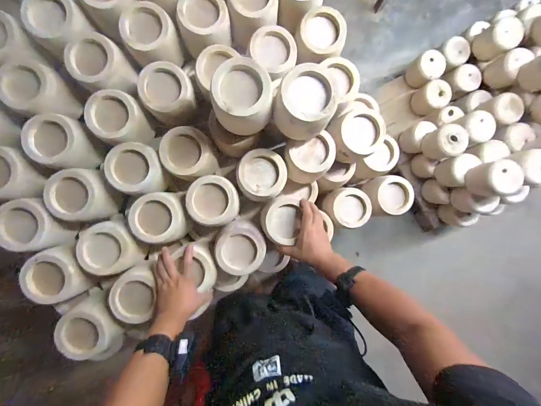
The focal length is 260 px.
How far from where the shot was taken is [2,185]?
62.0 cm

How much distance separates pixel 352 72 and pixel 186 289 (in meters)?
0.673

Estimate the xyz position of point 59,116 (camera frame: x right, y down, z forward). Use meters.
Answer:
(-0.495, -0.203, 0.601)

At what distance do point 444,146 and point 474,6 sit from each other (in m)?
0.934

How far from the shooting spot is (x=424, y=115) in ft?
3.958

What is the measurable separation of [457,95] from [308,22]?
913 millimetres

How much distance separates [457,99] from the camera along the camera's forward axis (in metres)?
1.180

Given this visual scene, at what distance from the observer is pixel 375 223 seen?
1.610 meters

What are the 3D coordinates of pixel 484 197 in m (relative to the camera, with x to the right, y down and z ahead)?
(0.831, -0.021, 0.999)

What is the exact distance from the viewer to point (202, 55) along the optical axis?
632 mm

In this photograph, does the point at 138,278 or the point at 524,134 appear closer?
the point at 138,278

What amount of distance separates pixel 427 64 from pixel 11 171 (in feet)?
4.921

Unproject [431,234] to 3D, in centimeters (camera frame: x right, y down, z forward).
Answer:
(87.9, 17.2, 140.7)

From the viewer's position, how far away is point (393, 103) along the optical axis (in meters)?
1.283

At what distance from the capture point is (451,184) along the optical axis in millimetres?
1087

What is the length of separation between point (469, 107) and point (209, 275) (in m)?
1.305

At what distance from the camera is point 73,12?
610 mm

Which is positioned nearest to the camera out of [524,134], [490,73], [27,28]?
[27,28]

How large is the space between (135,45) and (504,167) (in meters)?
1.218

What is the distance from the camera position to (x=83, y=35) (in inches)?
24.62

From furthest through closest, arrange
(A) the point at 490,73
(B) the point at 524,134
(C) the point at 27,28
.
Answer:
(A) the point at 490,73 → (B) the point at 524,134 → (C) the point at 27,28

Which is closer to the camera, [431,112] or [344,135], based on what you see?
[344,135]

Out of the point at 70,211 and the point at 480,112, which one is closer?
the point at 70,211
